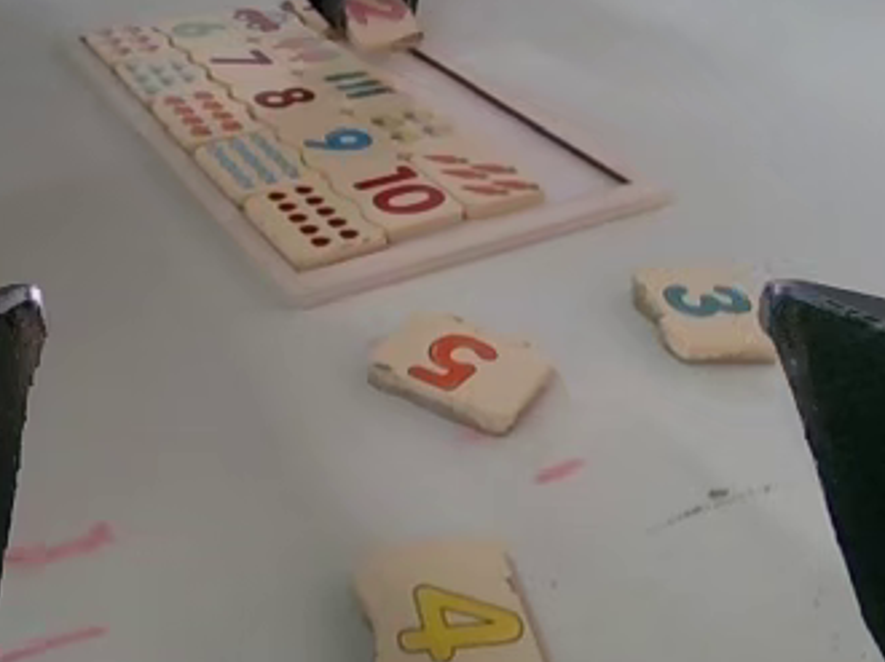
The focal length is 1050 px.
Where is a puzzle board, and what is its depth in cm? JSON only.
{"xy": [210, 135], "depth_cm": 33.0}
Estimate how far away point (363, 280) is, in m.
0.27
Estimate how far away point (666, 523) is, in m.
0.20
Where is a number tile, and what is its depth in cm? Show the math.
Pixel: (473, 376)
Edge pixels: (384, 340), (534, 397)
Size in pixels = sqrt((534 - 384)^2 + (397 - 340)^2) = 160 px
Physical size: about 3.6 cm
Distance = focal length * physical size / size in pixels = 1050 * 3.6 / 160 = 23.6 cm
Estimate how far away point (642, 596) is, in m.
0.18
